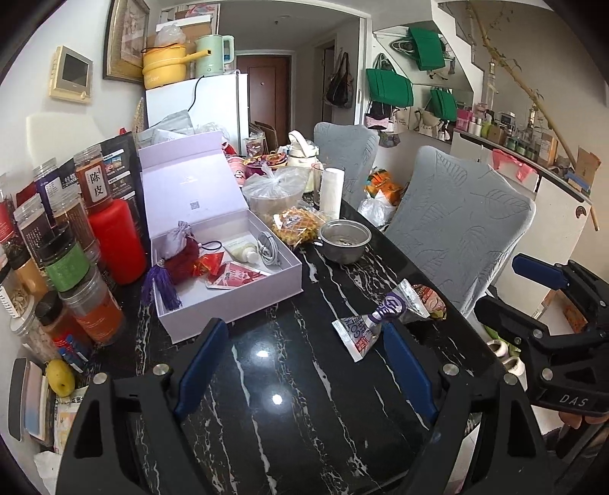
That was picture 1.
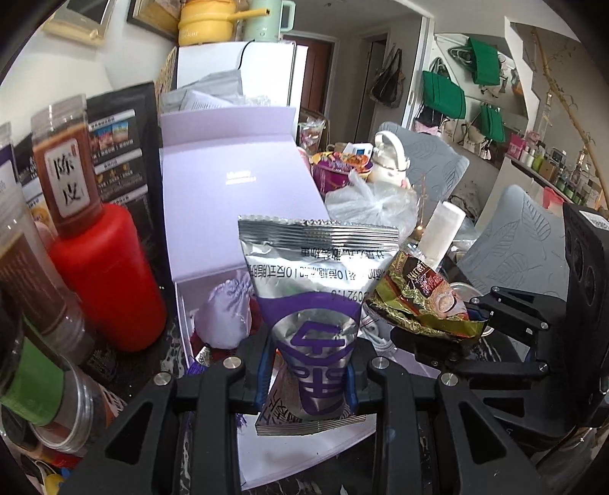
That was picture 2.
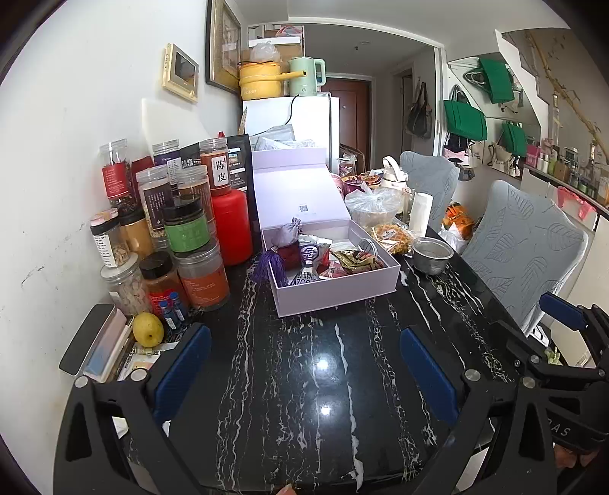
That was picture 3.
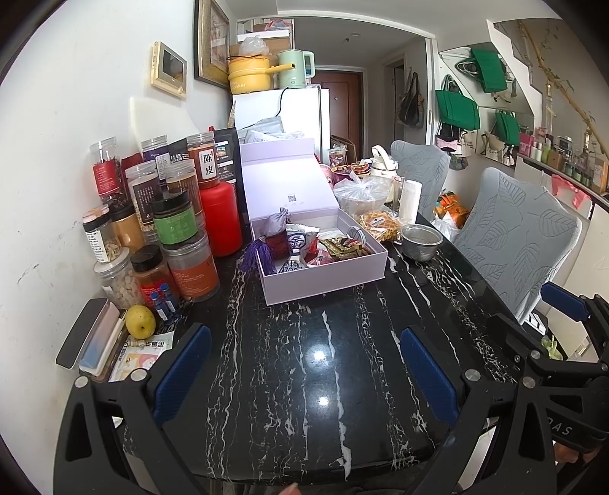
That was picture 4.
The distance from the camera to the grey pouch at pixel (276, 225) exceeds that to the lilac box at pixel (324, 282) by 6.0 cm.
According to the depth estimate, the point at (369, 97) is 305.8 cm from the camera.
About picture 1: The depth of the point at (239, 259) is 41.8 cm.
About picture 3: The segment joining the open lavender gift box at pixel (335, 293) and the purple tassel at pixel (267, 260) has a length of 13.1 cm.
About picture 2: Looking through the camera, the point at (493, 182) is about 142.6 cm away.
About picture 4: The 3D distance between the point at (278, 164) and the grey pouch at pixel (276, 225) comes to 27.0 cm.
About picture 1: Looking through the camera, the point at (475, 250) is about 48.8 cm away.
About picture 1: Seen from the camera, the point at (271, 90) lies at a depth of 313.7 cm.
